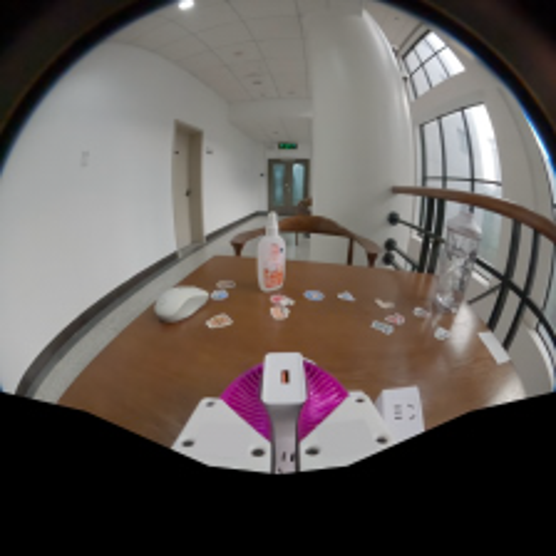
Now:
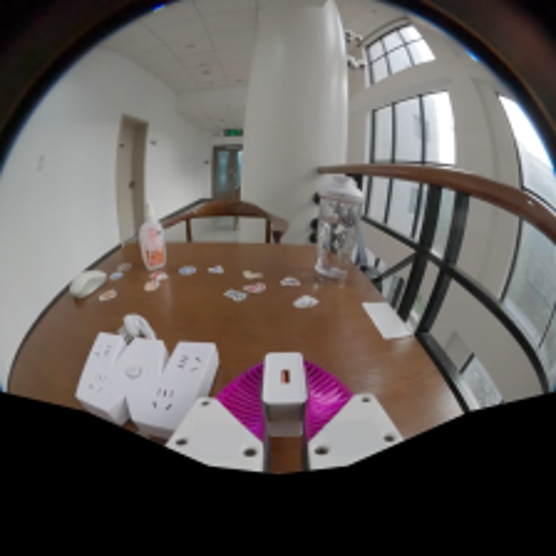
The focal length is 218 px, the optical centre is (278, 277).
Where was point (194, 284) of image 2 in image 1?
[328, 312]
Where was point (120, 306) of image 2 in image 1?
[246, 338]
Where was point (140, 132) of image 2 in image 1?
[194, 140]
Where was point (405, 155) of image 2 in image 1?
[456, 172]
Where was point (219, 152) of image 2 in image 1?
[274, 165]
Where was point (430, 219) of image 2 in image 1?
[513, 252]
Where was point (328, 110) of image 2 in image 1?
[396, 128]
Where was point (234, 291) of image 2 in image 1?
[378, 323]
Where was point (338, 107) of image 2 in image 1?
[404, 125]
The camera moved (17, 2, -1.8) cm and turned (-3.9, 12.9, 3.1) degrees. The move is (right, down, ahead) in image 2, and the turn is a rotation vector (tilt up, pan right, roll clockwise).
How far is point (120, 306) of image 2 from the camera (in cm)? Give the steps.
Same point in image 1: (246, 338)
Lens distortion: too large to triangulate
Depth: about 30.2 cm
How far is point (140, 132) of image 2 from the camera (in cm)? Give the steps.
Same point in image 1: (194, 140)
Lens distortion: too large to triangulate
Depth: about 243.1 cm
